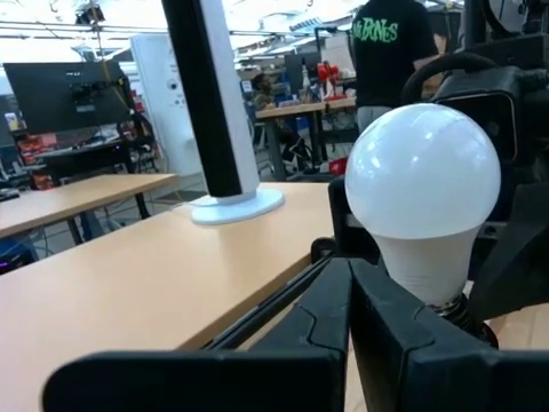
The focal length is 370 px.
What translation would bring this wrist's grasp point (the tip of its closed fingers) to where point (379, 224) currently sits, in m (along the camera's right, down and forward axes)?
(0.015, -0.013, 0.020)

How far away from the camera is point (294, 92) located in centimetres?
304.2

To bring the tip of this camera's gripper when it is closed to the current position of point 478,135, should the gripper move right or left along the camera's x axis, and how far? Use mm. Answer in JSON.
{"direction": "right", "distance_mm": 49}

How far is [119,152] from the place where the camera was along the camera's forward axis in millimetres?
2614

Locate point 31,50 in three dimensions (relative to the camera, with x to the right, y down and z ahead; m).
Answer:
(-2.794, -1.795, 4.594)

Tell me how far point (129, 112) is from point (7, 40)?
3.12m

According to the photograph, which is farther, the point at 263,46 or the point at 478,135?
the point at 263,46

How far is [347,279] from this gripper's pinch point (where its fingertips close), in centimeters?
2.3

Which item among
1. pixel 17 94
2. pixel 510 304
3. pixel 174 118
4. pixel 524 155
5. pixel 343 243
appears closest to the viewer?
pixel 510 304

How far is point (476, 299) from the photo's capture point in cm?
13.3

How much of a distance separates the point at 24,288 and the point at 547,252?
40.30 inches

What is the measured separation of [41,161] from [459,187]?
282.0 cm

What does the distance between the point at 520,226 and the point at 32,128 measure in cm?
273.9

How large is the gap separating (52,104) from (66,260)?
1.78 meters

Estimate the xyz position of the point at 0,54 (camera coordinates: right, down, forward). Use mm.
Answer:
(-3077, -1714, 4530)

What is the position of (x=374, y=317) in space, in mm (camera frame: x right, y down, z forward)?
(20, 22, 72)

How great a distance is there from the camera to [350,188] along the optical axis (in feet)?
0.44

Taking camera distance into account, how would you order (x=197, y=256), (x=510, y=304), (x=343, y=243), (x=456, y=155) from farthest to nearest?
(x=197, y=256)
(x=343, y=243)
(x=510, y=304)
(x=456, y=155)

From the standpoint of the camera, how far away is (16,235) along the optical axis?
4.416 feet

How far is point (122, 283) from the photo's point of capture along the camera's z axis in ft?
2.66

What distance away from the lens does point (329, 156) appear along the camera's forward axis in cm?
323.0

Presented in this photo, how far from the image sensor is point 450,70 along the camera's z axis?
0.742ft

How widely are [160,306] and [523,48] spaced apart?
2.106 ft

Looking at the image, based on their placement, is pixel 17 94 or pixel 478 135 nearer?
pixel 478 135

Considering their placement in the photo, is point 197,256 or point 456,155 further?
point 197,256

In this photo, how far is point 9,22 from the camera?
4.50m

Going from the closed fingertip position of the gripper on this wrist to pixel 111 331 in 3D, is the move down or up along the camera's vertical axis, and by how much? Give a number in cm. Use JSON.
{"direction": "down", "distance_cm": 18.4}
